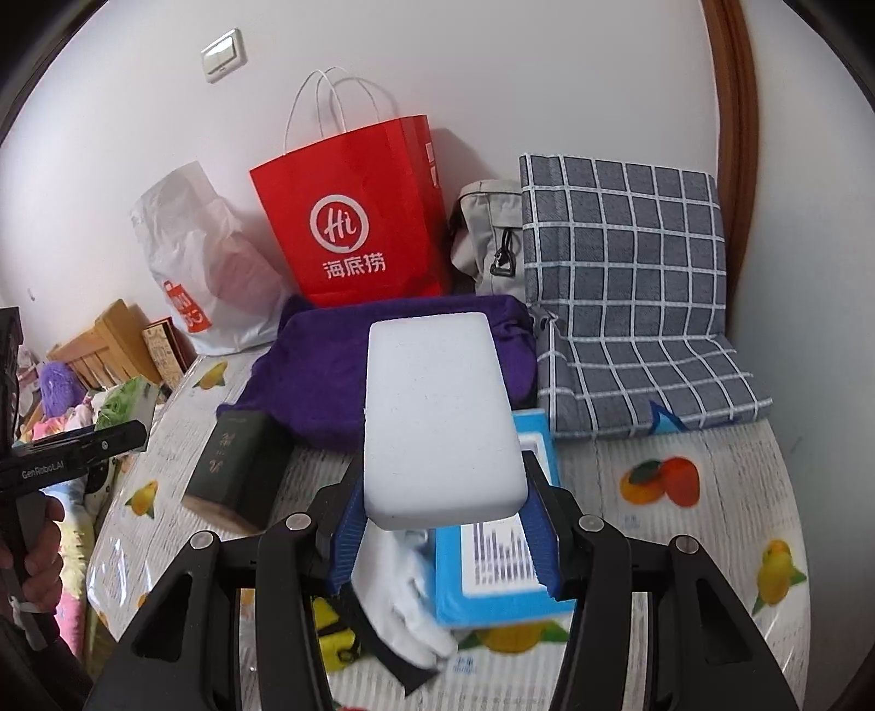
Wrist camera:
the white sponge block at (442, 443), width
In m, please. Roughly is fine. Close to 0.05 m.
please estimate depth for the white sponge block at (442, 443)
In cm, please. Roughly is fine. The depth is 10 cm.
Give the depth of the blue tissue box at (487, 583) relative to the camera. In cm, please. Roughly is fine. Approximately 17 cm.
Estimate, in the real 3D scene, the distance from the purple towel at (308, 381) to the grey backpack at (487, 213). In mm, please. Estimated: 313 mm.
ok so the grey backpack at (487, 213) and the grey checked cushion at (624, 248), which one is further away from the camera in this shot The grey backpack is more distant.
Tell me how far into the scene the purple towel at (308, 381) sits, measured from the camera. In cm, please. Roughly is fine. Roughly 41 cm.
